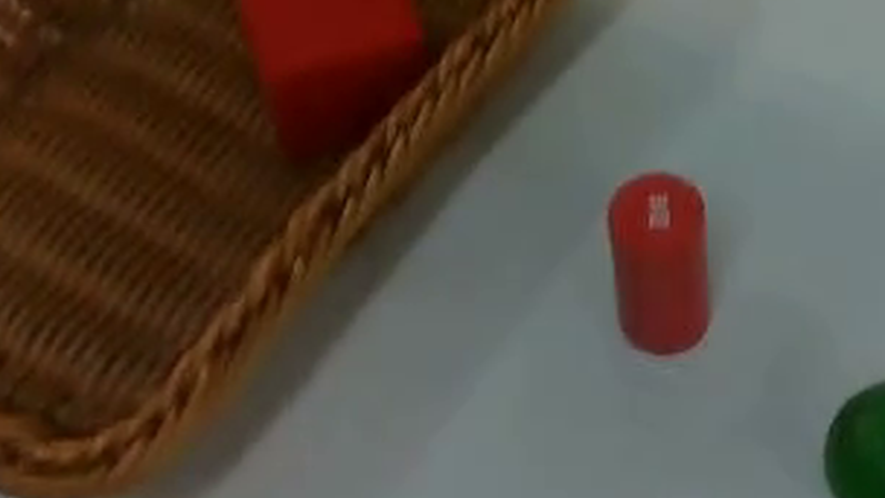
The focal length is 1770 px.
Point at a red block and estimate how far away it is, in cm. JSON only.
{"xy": [327, 13], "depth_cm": 57.4}
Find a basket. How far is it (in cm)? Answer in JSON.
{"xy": [24, 219], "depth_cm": 59.9}
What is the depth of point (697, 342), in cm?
56.9
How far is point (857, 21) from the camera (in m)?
0.651
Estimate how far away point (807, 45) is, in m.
0.645
